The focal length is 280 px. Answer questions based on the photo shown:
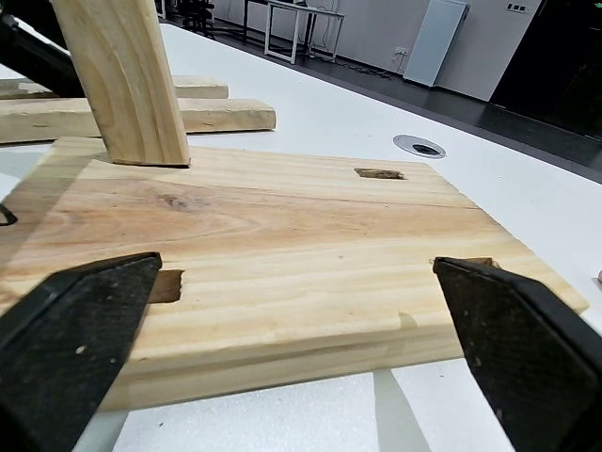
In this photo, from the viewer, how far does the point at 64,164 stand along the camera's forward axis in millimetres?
147

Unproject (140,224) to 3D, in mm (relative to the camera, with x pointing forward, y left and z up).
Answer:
(121, 67, 8)

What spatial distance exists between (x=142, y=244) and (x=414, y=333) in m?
0.109

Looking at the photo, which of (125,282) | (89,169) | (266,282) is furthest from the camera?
(89,169)

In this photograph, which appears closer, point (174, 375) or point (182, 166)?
point (174, 375)

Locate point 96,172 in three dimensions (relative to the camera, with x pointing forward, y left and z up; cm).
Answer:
(14.6, 10.4, 3.6)

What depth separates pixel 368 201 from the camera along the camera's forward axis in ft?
0.541

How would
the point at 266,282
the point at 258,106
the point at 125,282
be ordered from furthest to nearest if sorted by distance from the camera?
the point at 258,106 → the point at 266,282 → the point at 125,282

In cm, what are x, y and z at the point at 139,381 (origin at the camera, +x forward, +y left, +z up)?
(8.5, 4.8, -4.1)

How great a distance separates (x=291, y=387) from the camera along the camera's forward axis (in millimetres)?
104

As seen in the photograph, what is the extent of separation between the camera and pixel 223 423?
3.67 inches

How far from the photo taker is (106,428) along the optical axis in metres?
0.086

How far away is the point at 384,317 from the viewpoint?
0.102 m

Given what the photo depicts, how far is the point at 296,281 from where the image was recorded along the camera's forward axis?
0.357ft

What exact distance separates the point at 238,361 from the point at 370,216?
0.328 ft

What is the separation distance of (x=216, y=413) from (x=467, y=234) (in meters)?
0.147

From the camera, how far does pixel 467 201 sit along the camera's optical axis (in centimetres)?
18.8

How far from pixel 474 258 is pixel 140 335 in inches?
5.73

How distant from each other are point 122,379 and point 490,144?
0.481 meters

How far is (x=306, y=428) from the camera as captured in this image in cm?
9.6

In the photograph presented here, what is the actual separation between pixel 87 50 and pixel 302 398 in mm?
177

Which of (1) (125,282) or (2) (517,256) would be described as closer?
(1) (125,282)
